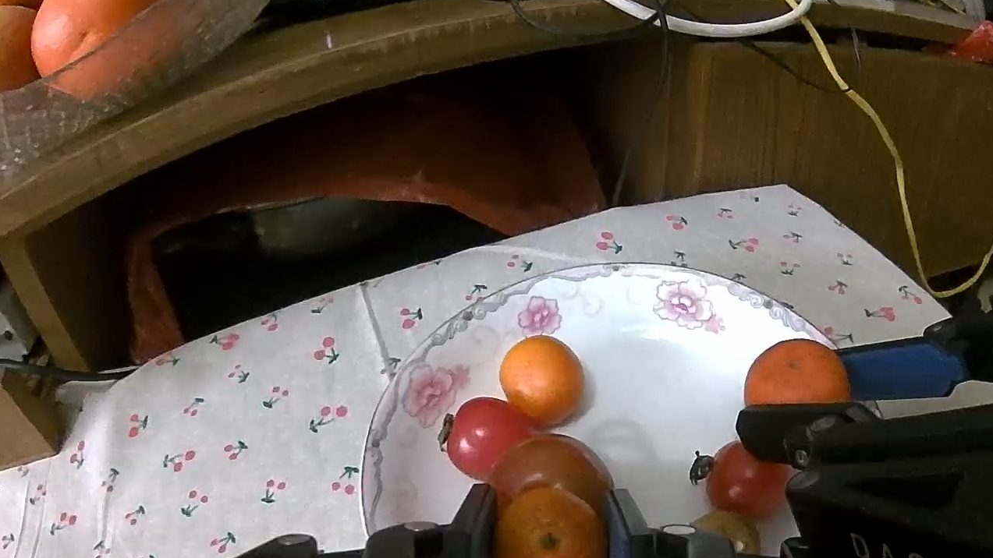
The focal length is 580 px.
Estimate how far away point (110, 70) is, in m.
0.163
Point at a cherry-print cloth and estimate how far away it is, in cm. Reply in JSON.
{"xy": [182, 448], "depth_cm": 23.4}
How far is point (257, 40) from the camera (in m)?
0.261
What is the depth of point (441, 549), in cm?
11.1
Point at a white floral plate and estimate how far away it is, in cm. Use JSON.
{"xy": [650, 323], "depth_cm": 24.8}
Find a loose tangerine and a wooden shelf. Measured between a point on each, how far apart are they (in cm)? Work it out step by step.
Loose tangerine: pixel (542, 379), depth ≈ 21.1 cm
Wooden shelf: pixel (408, 51), depth ≈ 22.9 cm
Difference in the image plane ≈ 15.9 cm
Depth difference = 22.9 - 21.1 = 1.8 cm
Distance = sqrt(difference in the image plane^2 + depth difference^2) = sqrt(15.9^2 + 1.8^2) = 16.0 cm
